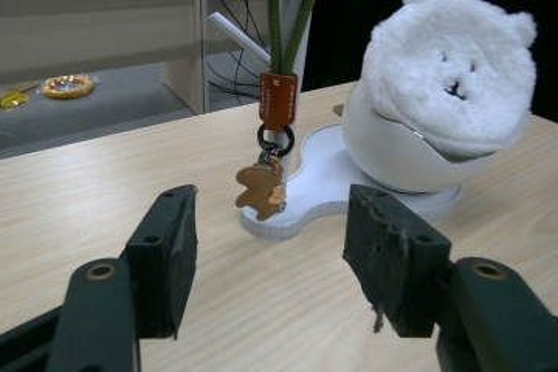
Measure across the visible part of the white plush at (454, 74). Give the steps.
Actual span ~ 14.3 cm
Opposite edges: (365, 59), (533, 89)
Span in pixels = sqrt((533 - 365)**2 + (89 - 59)**2) = 171 px
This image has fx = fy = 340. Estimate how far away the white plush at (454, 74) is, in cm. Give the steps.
Distance = focal length * actual span / span in pixels = 340 * 14.3 / 171 = 28.4 cm
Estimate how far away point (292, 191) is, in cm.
31.5
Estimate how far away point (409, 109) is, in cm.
25.8
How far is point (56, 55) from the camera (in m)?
1.306
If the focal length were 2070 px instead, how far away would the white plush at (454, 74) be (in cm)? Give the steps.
Distance = focal length * actual span / span in pixels = 2070 * 14.3 / 171 = 173.1 cm
